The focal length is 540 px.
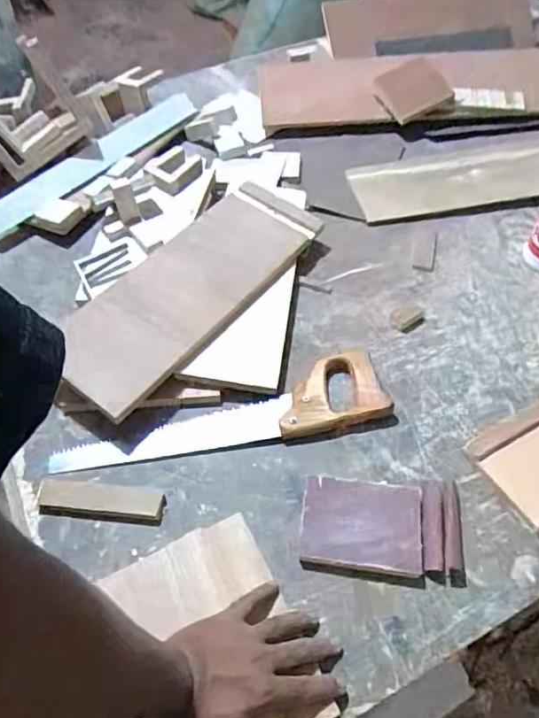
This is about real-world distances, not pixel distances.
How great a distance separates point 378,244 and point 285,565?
0.52 m

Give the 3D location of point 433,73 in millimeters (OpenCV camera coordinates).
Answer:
(330, -575, 1108)

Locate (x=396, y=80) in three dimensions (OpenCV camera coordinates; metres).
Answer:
(0.254, -0.560, 1.098)

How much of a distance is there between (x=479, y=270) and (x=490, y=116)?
39.4cm

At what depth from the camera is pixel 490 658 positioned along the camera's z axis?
1.25 meters

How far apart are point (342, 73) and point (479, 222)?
449 mm

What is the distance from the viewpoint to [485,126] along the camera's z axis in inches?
41.40

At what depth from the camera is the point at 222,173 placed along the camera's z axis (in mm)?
972

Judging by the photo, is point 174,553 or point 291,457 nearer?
point 174,553

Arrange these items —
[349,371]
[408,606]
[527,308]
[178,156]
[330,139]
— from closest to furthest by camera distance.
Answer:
[408,606]
[349,371]
[527,308]
[178,156]
[330,139]

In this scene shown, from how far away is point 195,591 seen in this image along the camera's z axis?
0.56 m

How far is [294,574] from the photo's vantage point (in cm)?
58.2

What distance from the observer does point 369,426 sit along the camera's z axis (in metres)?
0.69

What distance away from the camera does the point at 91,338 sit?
691mm

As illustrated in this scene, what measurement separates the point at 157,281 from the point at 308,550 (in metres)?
0.42

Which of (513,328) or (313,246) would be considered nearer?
(513,328)

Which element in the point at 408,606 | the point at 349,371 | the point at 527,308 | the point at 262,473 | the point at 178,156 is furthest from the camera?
the point at 178,156

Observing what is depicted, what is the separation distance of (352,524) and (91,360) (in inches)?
14.56

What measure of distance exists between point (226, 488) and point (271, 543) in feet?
0.28

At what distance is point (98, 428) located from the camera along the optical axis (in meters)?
0.70

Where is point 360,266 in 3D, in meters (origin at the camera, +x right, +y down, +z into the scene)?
(0.142, -0.146, 0.860)

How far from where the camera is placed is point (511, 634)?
1.27m

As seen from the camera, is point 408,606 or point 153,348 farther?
point 153,348
